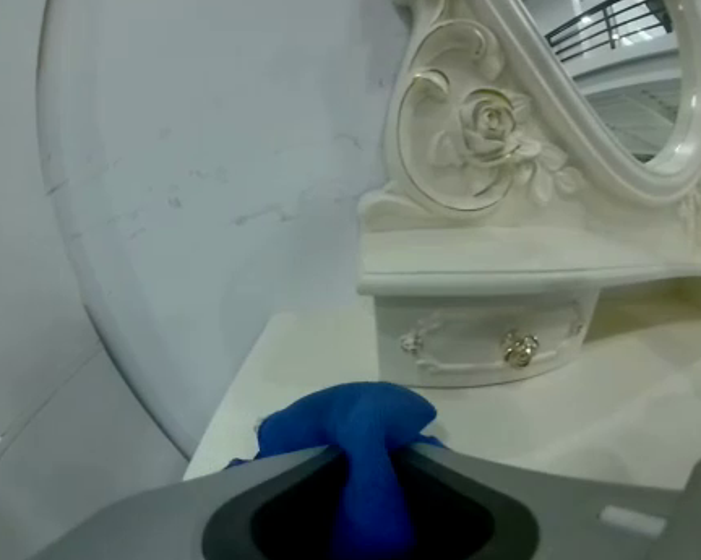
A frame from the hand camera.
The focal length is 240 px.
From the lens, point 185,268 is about 32.7 cm away.
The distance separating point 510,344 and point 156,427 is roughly 62.4 cm.
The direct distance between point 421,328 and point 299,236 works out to 20.1 cm.
